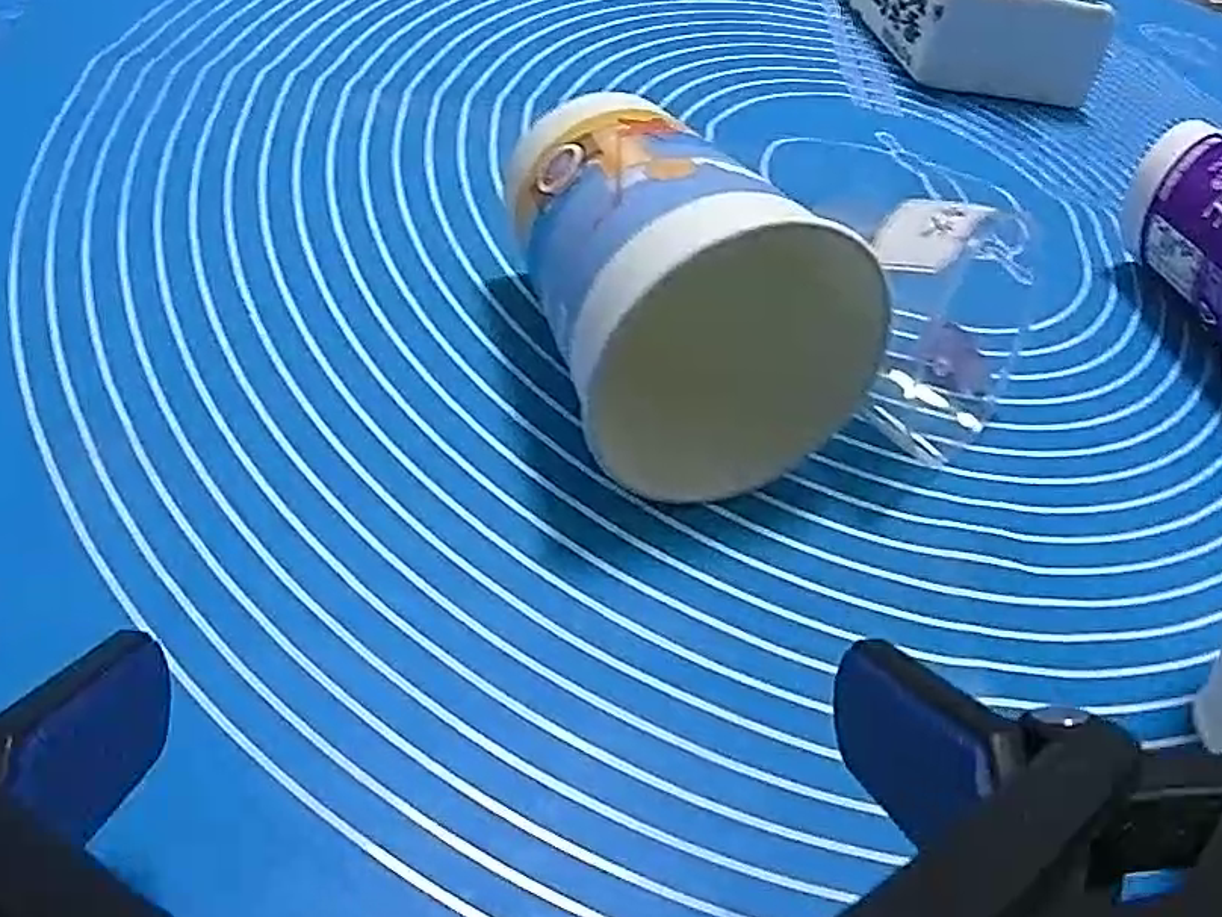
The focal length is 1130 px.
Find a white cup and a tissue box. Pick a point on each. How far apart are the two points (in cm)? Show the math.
White cup: at (720, 324), depth ≈ 21.1 cm
Tissue box: at (947, 2), depth ≈ 38.9 cm
Gap in the image plane ≈ 18.2 cm
Depth gap = 38.9 - 21.1 = 17.8 cm
Distance = √(gap in the image plane² + depth gap²) = √(18.2² + 17.8²) = 25.5 cm
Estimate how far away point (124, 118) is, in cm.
32.5
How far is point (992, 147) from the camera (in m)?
0.389
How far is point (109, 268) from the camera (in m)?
0.273
